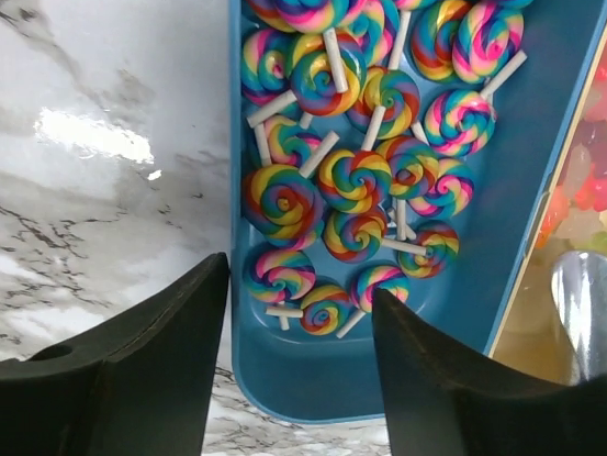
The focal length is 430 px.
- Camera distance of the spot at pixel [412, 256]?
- The depth is 7.1 in.
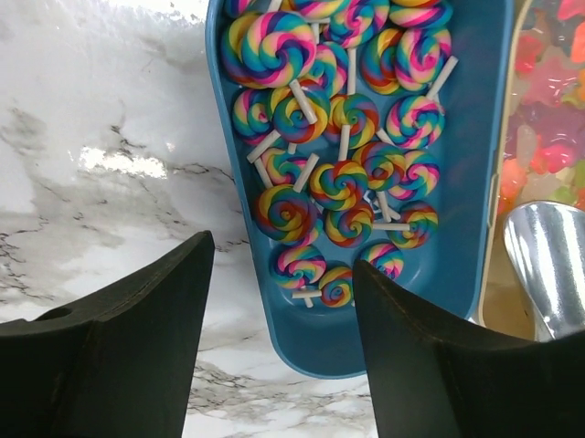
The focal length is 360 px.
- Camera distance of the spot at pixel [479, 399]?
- The depth is 2.1 in.
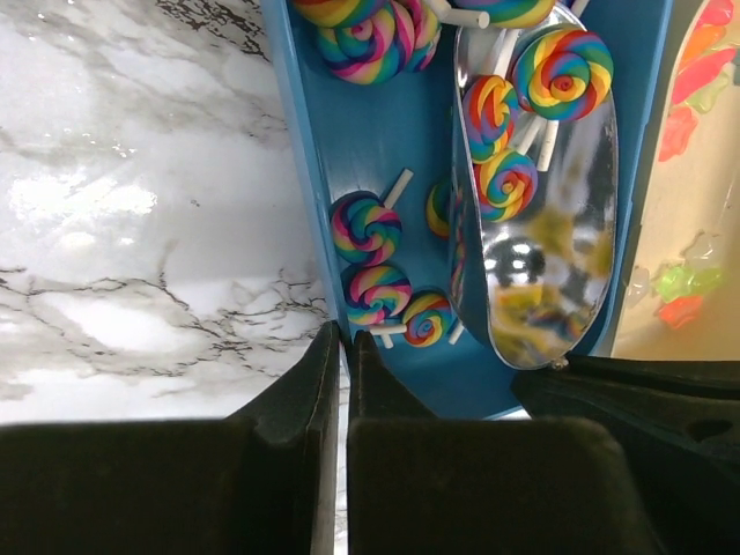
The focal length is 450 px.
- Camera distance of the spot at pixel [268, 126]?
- The depth is 5.6 in.
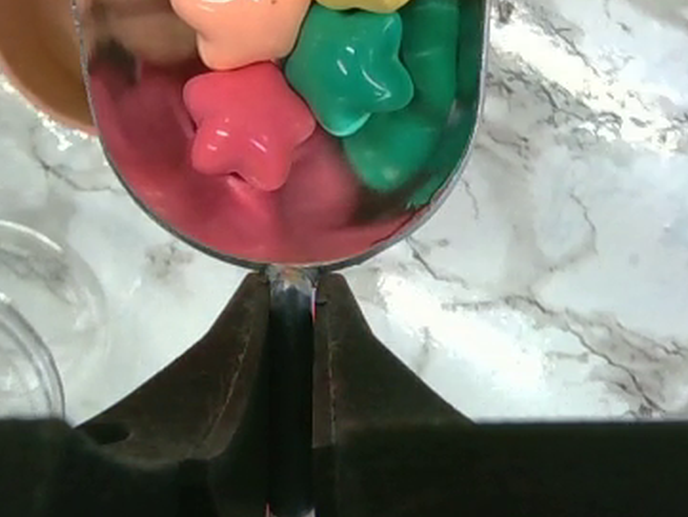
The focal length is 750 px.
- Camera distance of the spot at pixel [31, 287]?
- The depth is 10.4 in.
